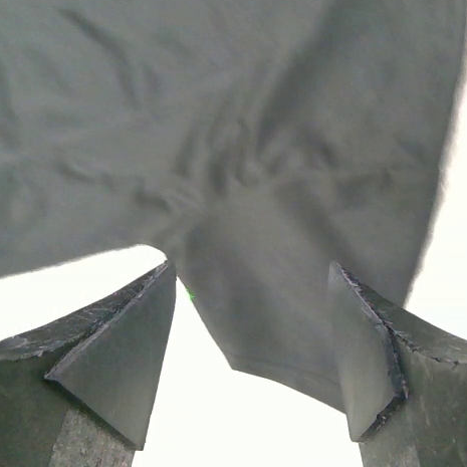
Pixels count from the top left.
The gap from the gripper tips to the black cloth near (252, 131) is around 122 millimeters.
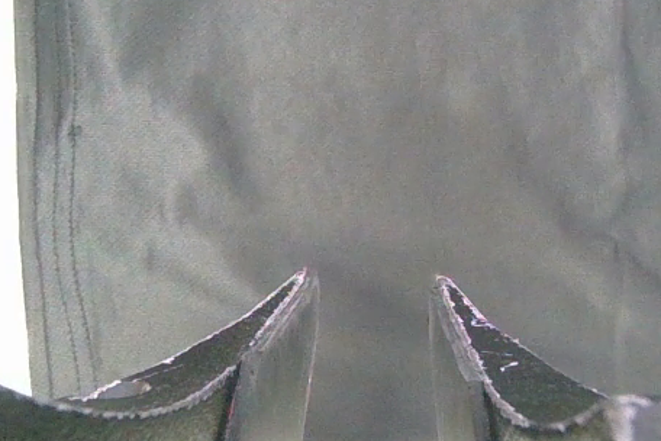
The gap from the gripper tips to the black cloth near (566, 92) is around 178 millimeters.
